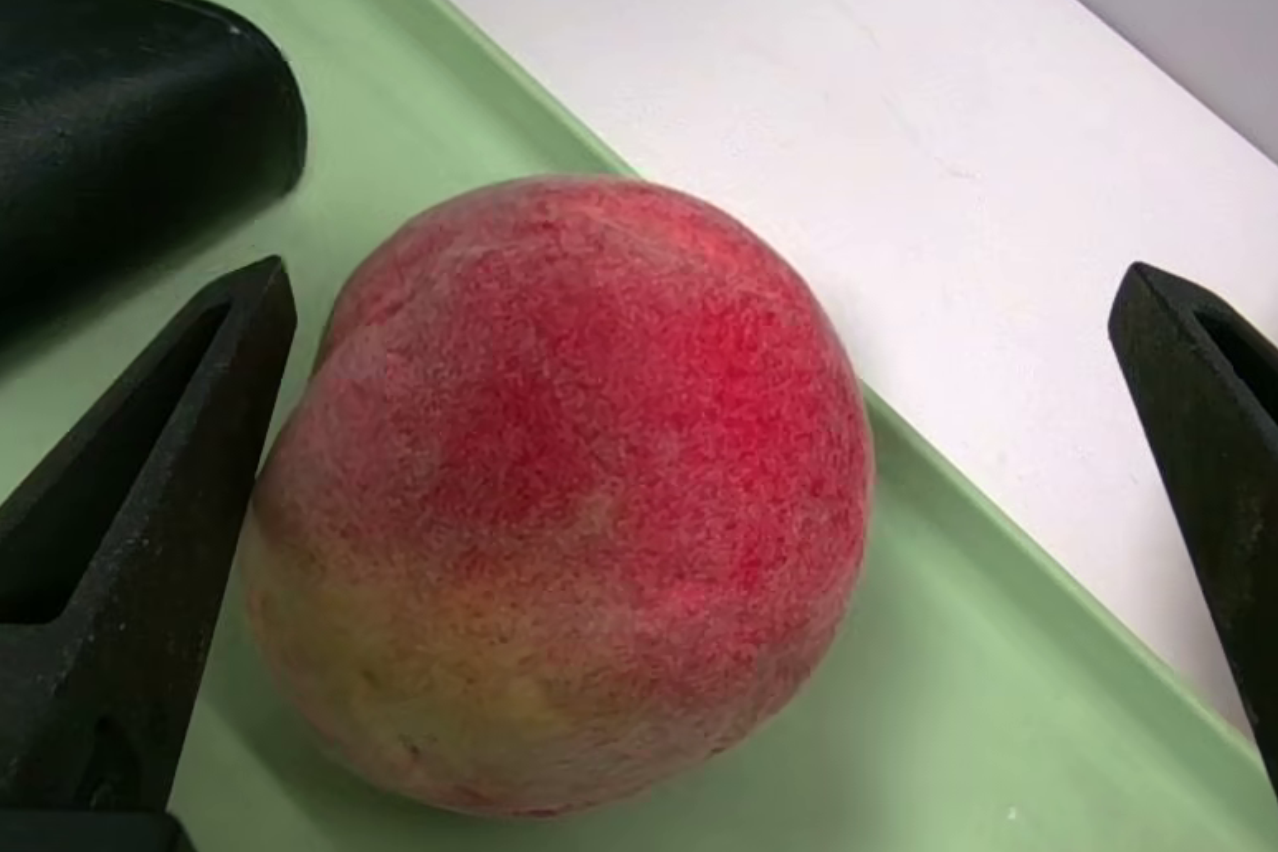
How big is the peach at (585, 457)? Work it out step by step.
Physical size ~ 6.4 cm
Edge pixels: (450, 808), (686, 195)
Size in pixels = sqrt((686 - 450)**2 + (808 - 195)**2) = 657 px
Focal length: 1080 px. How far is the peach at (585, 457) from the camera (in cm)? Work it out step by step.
Distance = focal length * physical size / size in pixels = 1080 * 6.4 / 657 = 10.5 cm
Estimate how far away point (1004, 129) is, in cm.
25.4
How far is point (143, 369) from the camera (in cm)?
9.6
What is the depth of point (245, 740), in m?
0.139
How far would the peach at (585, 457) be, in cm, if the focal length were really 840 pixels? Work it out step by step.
Distance = focal length * physical size / size in pixels = 840 * 6.4 / 657 = 8.2 cm
